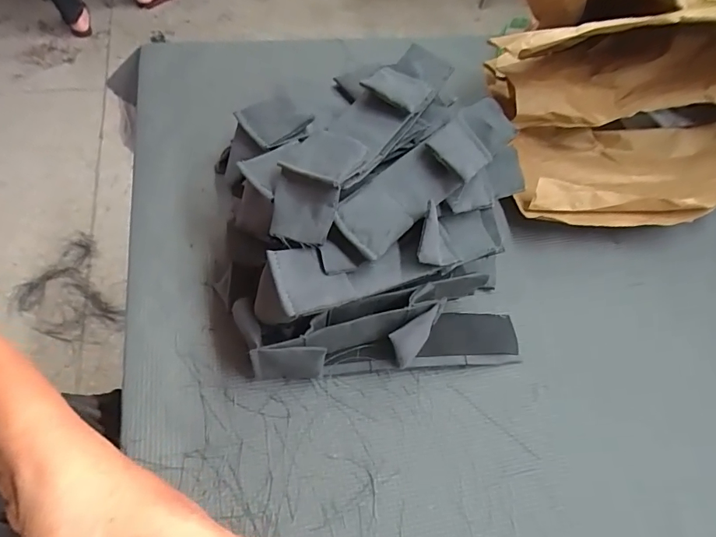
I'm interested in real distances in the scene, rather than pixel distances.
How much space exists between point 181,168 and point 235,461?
31.3cm

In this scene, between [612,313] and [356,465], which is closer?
[356,465]

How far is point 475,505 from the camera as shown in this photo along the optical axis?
322 mm

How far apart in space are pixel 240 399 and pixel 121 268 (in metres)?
1.209

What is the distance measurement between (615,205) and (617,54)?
20.8 centimetres

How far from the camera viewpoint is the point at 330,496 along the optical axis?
1.034ft

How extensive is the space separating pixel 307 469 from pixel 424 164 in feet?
0.792

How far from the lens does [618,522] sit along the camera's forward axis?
1.596ft

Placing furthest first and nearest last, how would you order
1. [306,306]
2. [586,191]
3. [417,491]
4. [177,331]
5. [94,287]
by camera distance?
[94,287] > [586,191] > [177,331] > [417,491] > [306,306]

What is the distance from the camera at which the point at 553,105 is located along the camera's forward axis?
0.492 metres

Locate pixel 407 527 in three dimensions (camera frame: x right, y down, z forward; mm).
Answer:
(34, 176, 310)

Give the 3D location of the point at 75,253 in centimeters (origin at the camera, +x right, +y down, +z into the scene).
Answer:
(-87.0, -4.7, 140.6)

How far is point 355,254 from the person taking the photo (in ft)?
1.055

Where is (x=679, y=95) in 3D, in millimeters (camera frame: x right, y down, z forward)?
(343, -184, 485)

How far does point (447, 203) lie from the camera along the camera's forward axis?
36.2cm

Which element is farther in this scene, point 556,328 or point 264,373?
point 556,328

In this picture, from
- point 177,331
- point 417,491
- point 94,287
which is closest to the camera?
point 417,491

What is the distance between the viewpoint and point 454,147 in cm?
34.3

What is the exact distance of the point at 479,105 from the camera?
38.2 cm

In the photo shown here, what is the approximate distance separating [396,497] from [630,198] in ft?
1.145

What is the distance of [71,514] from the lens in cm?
17.4

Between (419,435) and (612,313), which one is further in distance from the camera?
(612,313)

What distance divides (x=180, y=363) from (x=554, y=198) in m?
0.375
